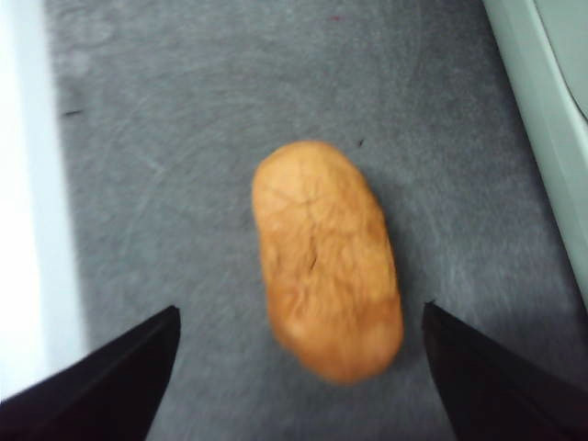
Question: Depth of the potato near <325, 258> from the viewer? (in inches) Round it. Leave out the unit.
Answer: 6

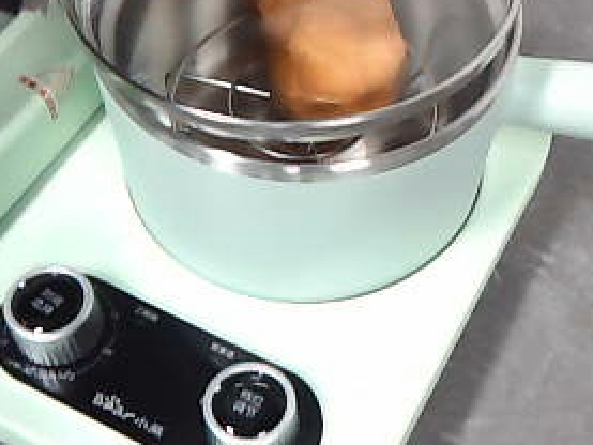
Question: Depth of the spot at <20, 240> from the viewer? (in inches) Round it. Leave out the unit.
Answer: 16

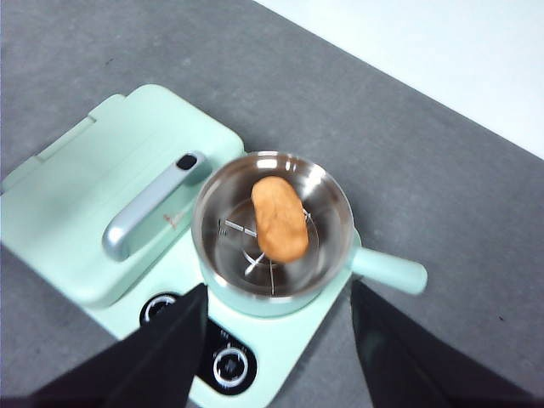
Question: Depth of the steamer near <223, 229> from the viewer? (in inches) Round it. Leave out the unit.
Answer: 16

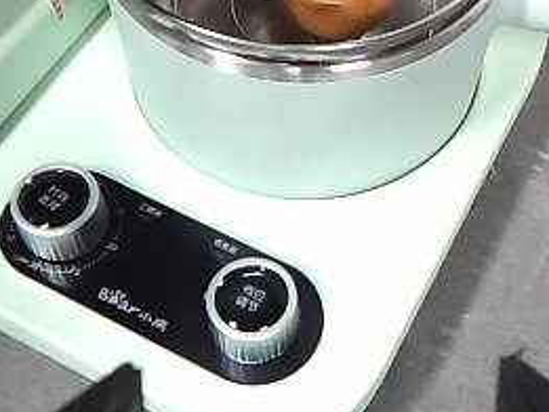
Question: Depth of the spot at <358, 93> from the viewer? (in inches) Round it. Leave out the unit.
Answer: 13

